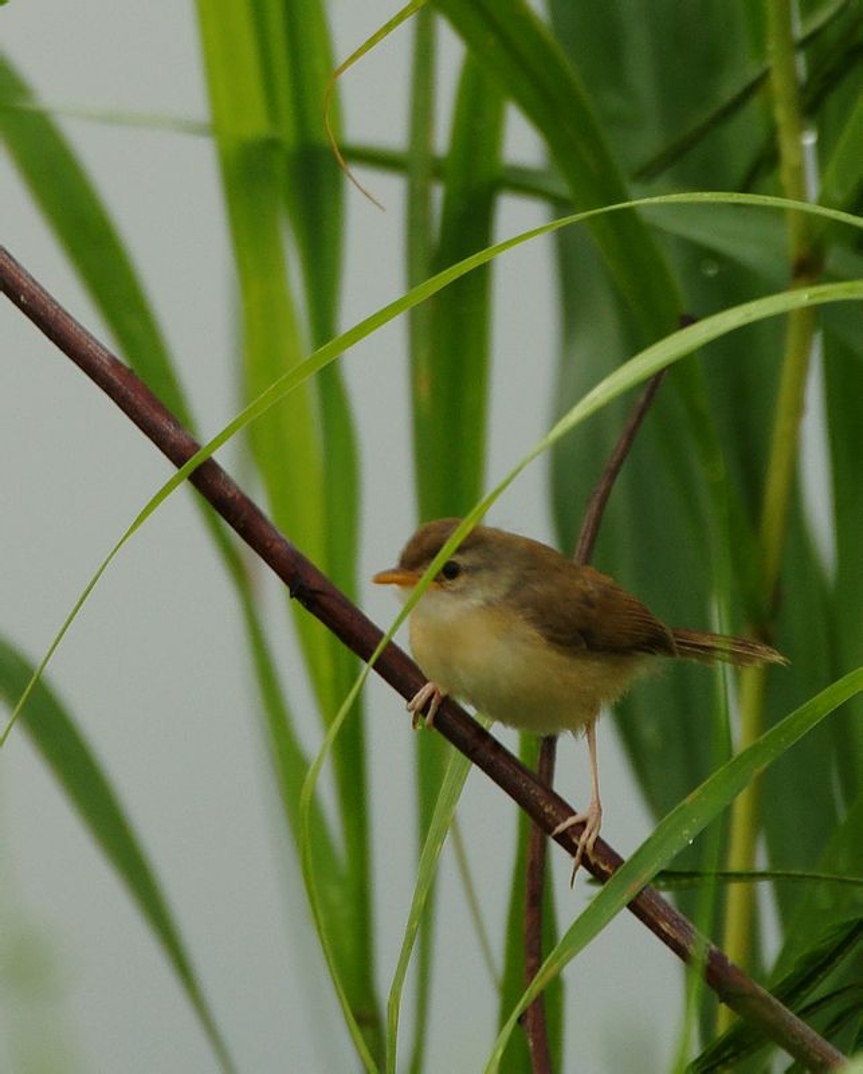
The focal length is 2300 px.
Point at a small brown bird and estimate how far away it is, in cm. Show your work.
Pixel: (538, 639)
Opposite edges: (373, 579), (784, 659)
Size in the image = sqrt((784 - 373)^2 + (659 - 579)^2) = 419 px
Physical size ≈ 10.8 cm
Depth = focal length * physical size / size in the image = 2300 * 10.8 / 419 = 59.3 cm
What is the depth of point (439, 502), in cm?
57.5
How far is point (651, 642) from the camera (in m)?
0.595
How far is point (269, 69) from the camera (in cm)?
57.0
